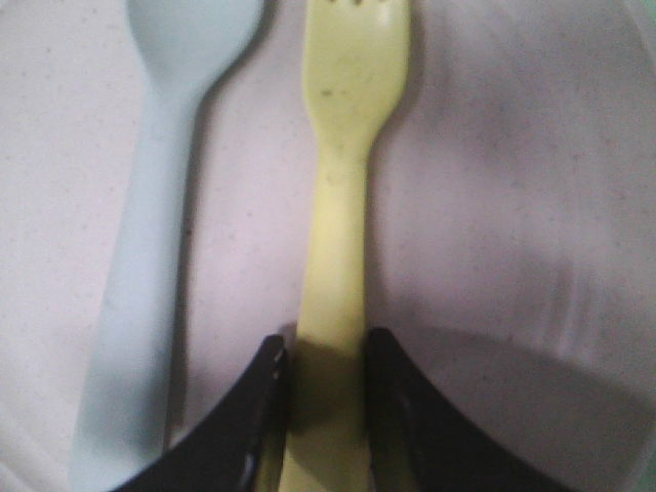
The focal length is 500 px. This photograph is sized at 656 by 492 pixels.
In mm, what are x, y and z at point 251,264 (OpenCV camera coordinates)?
(-18, 8, 125)

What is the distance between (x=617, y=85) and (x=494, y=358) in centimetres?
7.2

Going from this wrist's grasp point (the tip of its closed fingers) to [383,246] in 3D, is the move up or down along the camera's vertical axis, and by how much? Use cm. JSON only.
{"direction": "up", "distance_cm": 2.9}

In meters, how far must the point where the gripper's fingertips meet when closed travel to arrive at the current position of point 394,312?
0.021

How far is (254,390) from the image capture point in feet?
0.289

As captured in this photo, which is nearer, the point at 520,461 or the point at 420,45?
the point at 520,461

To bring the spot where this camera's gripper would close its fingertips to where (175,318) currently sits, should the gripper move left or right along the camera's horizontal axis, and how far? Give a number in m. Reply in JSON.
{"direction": "left", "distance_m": 0.039}

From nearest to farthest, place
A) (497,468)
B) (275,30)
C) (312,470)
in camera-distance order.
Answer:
(497,468)
(312,470)
(275,30)

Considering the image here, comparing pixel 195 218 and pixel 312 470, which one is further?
pixel 195 218

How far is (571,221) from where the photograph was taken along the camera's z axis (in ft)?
0.407

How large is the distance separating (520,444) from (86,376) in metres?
0.108

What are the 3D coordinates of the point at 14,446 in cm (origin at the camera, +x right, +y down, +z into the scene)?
(-7.7, 5.3, 12.6)

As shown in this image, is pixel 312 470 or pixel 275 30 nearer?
pixel 312 470

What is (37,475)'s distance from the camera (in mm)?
126

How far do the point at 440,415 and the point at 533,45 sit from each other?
0.300 feet

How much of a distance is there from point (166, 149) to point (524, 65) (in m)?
0.088

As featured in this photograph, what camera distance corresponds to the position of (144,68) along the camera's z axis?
11.8cm

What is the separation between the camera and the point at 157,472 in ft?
0.214

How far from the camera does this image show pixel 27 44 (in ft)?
0.407

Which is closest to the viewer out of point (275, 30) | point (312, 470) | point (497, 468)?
point (497, 468)

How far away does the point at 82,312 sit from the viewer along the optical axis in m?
0.126

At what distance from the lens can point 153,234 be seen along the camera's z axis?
11.9 cm

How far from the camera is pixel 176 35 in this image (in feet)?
0.384

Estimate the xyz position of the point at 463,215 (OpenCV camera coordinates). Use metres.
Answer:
(0.034, -0.004, 0.124)

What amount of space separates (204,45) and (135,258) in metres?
0.052

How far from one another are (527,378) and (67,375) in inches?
4.50

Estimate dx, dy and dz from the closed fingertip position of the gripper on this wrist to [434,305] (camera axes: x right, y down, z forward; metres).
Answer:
(0.024, -0.014, 0.009)
